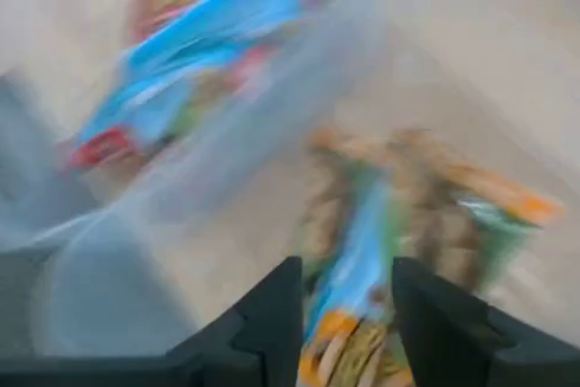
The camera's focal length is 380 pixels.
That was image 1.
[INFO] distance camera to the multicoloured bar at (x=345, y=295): 6.3 in
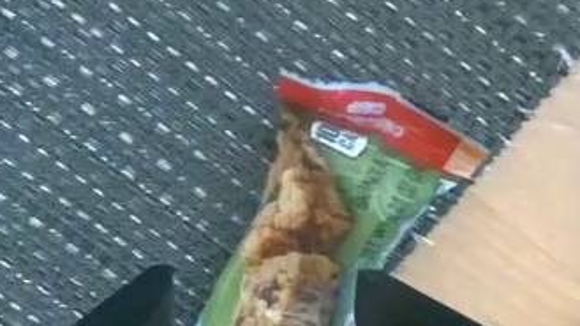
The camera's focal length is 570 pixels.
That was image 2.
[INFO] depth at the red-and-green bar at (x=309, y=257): 4.6 in
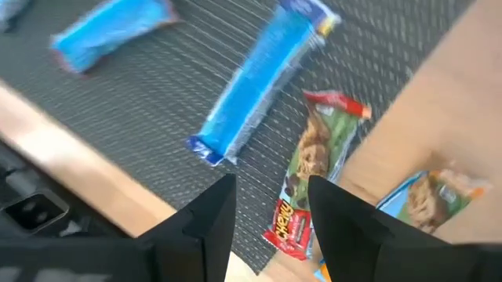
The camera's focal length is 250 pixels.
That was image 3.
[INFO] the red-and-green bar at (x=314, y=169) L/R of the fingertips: right
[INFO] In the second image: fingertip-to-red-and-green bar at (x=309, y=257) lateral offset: right: 0.4 in
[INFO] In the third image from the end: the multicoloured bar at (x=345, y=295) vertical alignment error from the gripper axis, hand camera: down: 1.3 in
